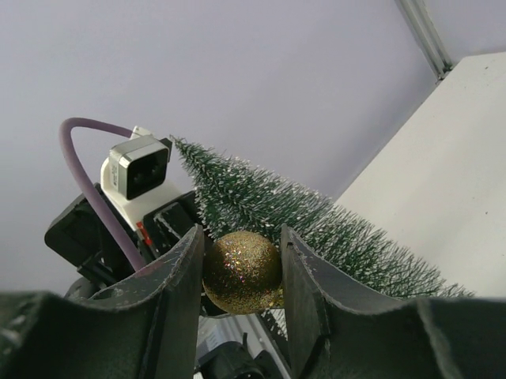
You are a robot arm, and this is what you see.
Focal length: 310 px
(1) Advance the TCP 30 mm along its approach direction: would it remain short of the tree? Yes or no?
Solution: Yes.
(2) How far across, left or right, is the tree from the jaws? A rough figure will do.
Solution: 4 mm left.
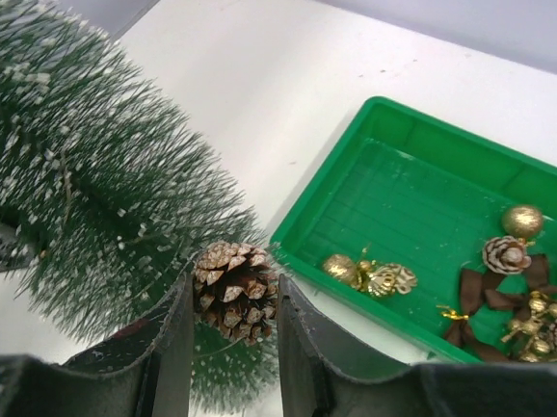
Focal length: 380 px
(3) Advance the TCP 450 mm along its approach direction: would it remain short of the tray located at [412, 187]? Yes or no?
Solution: No.
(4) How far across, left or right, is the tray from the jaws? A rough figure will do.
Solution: 207 mm right.
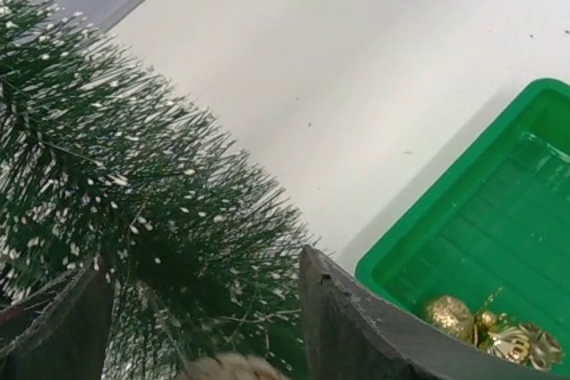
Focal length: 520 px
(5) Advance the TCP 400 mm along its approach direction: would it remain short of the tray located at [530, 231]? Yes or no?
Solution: No.
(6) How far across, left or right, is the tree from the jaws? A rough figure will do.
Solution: 27 mm left.
